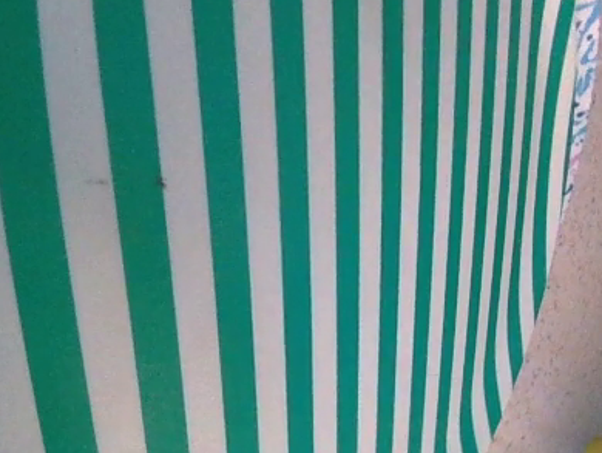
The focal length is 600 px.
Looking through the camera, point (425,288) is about 18.5 centimetres away.
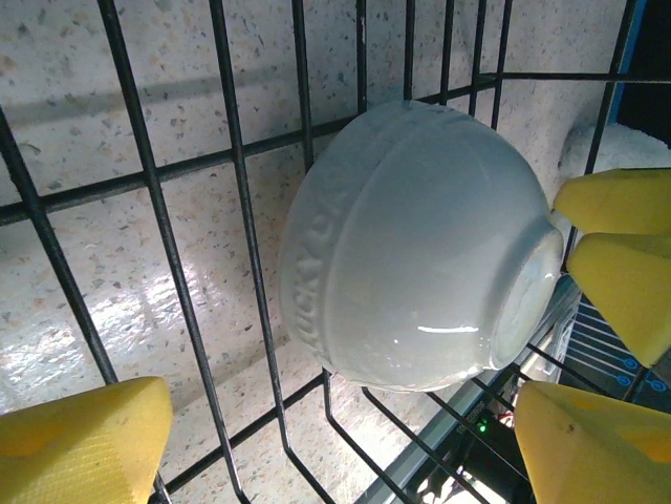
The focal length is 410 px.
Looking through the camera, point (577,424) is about 7.0 centimetres away.
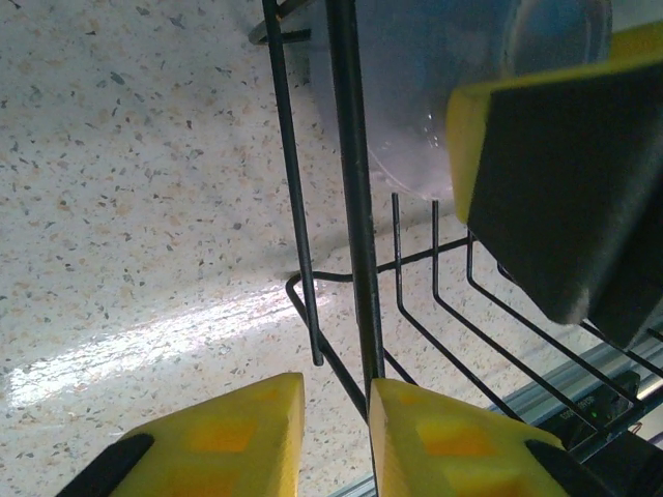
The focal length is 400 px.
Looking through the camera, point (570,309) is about 9.0 centimetres away.
